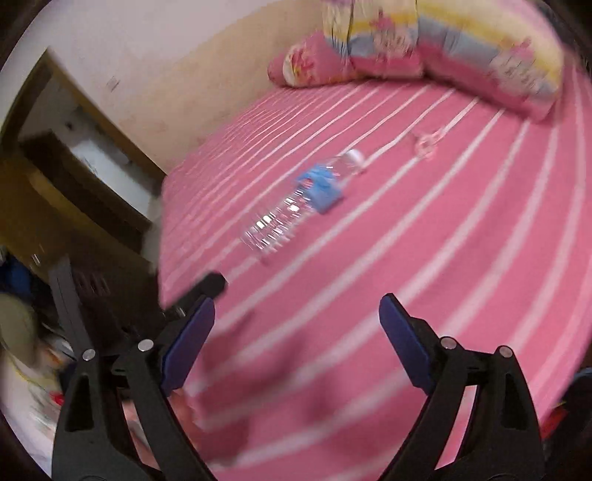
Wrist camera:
What distance is the point at (240, 379) from the camera at (cm)? Use a full sentence.

From the look of it, the point at (240, 379) is 24.4 cm from the camera.

Depth reading at the point at (233, 264) (cm)? Use a full sentence.

In this image, the depth of the point at (233, 264) is roughly 37.3 cm.

delta depth the point at (235, 70) vs the point at (197, 389) (cm)? Use a full sentence.

The difference in camera distance, the point at (235, 70) minus the point at (197, 389), is 93.3 cm.

between the point at (397, 272) and the point at (356, 364) which is further from camera
Use a full sentence.

Comparing the point at (356, 364) and the point at (397, 272), the more distant object is the point at (397, 272).

Depth of the point at (255, 96) from the viewer (cm)? Use a full sentence.

The distance from the camera to the point at (255, 96) is 135.1 cm.

